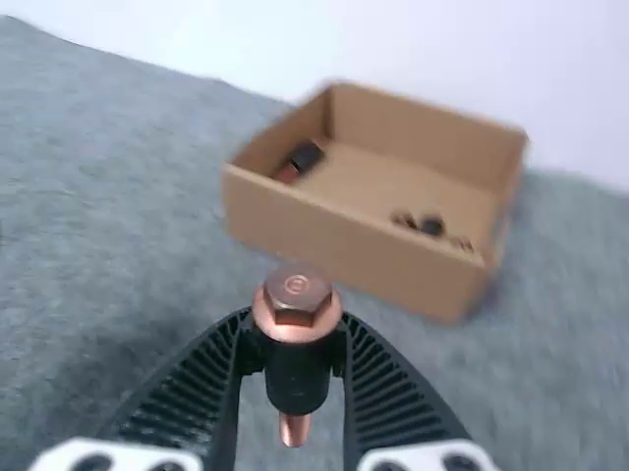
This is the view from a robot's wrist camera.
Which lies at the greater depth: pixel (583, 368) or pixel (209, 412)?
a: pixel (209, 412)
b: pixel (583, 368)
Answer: b
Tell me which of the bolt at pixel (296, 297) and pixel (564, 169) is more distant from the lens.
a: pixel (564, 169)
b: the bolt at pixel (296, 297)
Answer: a
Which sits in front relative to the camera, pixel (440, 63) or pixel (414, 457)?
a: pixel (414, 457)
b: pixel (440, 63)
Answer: a
